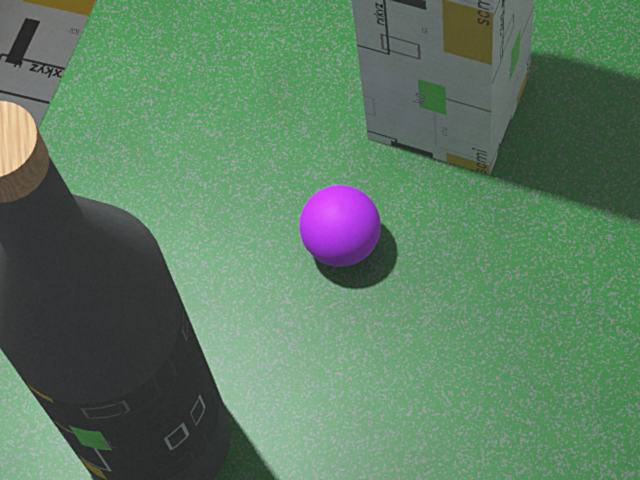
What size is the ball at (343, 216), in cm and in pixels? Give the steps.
Physical size ≈ 4.1 cm
Opposite edges: (322, 261), (357, 189)
Apparent size = √((357 - 322)² + (261 - 189)²) = 80 px
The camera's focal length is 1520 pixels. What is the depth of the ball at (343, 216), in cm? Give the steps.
Depth = focal length × physical size / apparent size = 1520 × 4.1 / 80 = 77.9 cm
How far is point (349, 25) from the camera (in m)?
0.881
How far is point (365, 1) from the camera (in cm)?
72.5
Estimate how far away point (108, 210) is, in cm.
59.7
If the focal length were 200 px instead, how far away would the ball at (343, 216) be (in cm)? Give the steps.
Depth = focal length × physical size / apparent size = 200 × 4.1 / 80 = 10.2 cm
